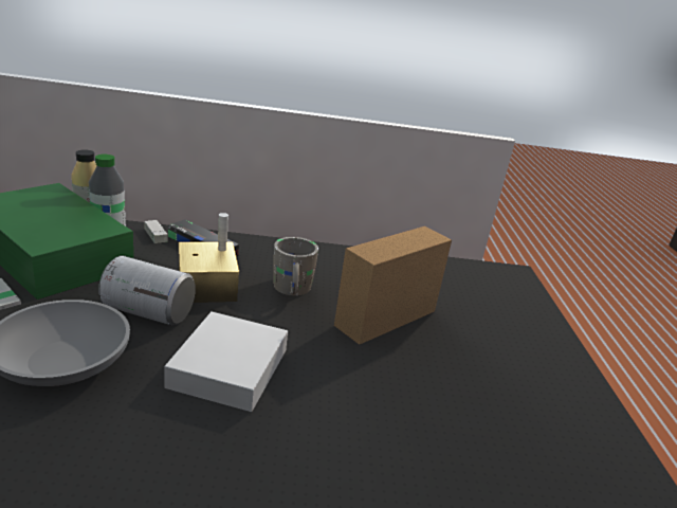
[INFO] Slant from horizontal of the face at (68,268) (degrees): 90
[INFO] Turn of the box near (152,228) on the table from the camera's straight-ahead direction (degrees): 36
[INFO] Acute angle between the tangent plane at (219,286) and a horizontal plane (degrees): 90
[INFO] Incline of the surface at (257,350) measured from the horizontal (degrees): 0
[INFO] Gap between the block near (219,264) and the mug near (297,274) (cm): 6
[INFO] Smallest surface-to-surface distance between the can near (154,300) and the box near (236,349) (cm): 4
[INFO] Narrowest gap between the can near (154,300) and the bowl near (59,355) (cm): 2
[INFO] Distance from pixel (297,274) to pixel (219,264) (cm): 12
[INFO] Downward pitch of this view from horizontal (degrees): 26
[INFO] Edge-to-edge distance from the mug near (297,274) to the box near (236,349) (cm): 11
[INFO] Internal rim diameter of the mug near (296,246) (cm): 6
